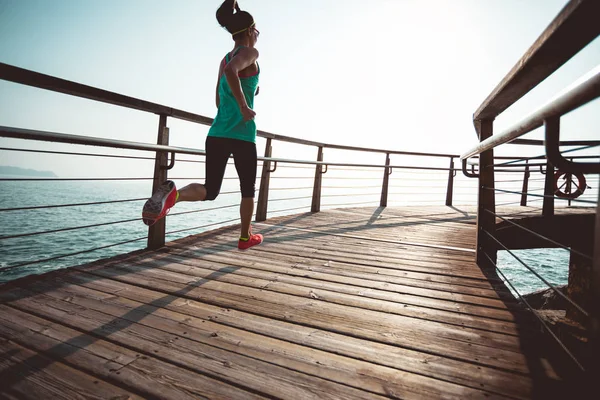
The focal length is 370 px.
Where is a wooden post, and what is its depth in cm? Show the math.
Position in the image: (486, 199)
Endpoints: (486, 119), (486, 266)
Apparent size = 266 − 119 = 147 px
Real size ≈ 97.7 cm
Depth = focal length × real size / apparent size = 370 × 97.7 / 147 = 245.9 cm
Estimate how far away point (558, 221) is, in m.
3.466
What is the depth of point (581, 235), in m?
3.379
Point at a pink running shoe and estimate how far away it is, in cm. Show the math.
Position in the image: (159, 203)
Endpoints: (145, 223), (174, 183)
Apparent size = √((174 − 145)² + (223 − 183)²) = 49 px
Real size ≈ 27.2 cm
Depth = focal length × real size / apparent size = 370 × 27.2 / 49 = 205.4 cm
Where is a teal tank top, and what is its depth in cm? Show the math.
Position in the image: (232, 110)
Endpoints: (231, 138), (239, 48)
Apparent size = √((239 − 231)² + (138 − 48)²) = 90 px
Real size ≈ 55.7 cm
Depth = focal length × real size / apparent size = 370 × 55.7 / 90 = 229.0 cm
